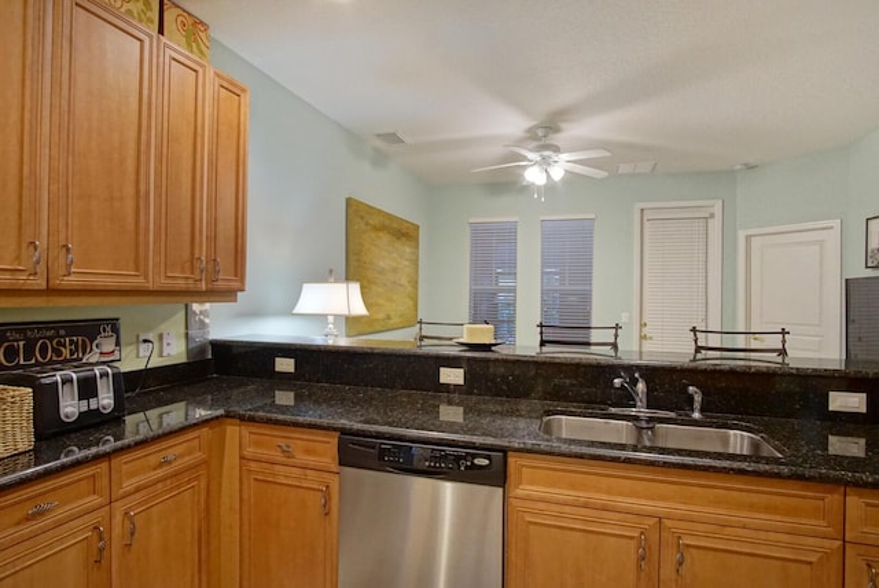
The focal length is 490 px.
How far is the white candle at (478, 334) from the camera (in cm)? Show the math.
Edge pixels: (462, 333), (495, 333)
True size ≈ 15.7 cm
Apparent size = 495 − 462 = 33 px
Depth = focal length × true size / apparent size = 490 × 15.7 / 33 = 233.1 cm
